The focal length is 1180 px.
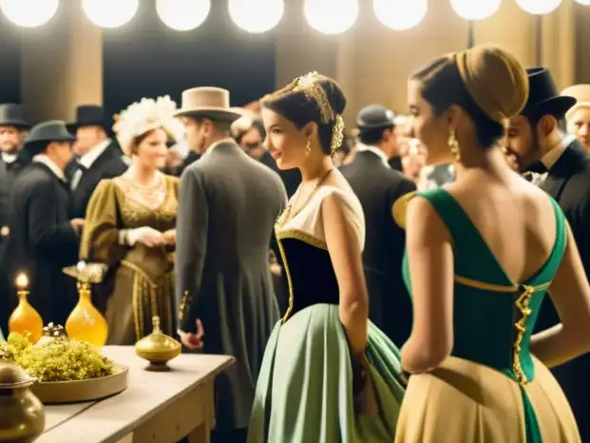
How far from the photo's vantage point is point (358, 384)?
3637mm

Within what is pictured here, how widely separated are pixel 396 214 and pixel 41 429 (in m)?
2.99

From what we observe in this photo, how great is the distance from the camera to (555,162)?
12.5ft

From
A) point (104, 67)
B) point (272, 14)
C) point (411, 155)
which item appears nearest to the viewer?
point (272, 14)

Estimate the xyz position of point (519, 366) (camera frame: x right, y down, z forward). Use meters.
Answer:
(0.53, 0.34, 2.80)

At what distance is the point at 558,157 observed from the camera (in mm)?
3804

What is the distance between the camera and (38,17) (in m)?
5.50

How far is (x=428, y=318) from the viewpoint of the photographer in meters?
2.67

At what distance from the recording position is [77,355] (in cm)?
347

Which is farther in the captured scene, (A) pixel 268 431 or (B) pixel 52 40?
(B) pixel 52 40

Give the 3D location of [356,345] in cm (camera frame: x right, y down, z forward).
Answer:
(19, 38, 362)

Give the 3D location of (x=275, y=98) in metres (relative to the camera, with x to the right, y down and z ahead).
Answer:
(-0.06, -0.40, 3.81)

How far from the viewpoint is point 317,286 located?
12.2 feet

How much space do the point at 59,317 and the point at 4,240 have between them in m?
0.54

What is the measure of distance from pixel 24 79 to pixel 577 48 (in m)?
4.83

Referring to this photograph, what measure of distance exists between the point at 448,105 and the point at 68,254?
4.00 meters

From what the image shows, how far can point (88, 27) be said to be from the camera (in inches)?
330

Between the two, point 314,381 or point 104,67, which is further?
point 104,67

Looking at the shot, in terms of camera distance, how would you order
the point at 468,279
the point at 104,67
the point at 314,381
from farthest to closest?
the point at 104,67 → the point at 314,381 → the point at 468,279

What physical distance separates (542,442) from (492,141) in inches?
28.1

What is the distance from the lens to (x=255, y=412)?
147 inches

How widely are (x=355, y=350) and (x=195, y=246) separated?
148 cm

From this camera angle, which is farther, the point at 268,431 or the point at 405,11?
the point at 405,11
